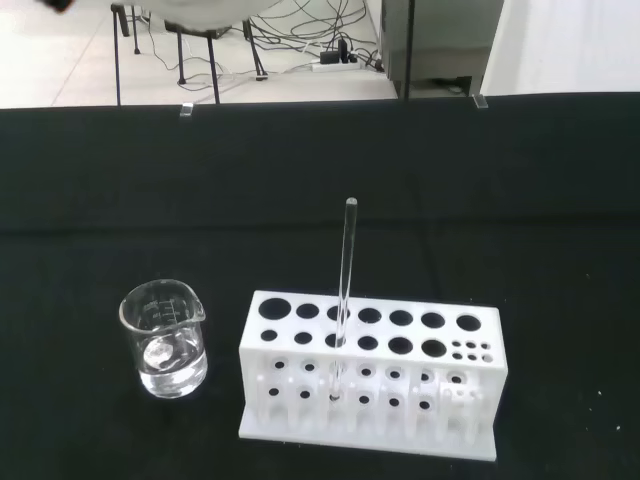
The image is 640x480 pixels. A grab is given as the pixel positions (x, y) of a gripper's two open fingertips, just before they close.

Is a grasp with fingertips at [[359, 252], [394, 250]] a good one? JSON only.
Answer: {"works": false, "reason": "misses"}

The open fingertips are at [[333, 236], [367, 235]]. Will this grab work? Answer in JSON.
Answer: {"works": true}

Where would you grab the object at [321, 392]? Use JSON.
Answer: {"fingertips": [[328, 216], [378, 253]]}

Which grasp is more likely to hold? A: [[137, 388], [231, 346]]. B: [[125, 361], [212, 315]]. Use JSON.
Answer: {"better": "B", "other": "misses"}

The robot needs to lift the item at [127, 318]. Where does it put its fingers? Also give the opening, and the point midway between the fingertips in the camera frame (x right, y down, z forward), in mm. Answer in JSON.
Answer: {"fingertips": [[114, 340], [212, 312]], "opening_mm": 90, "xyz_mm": [-147, 79, 569]}

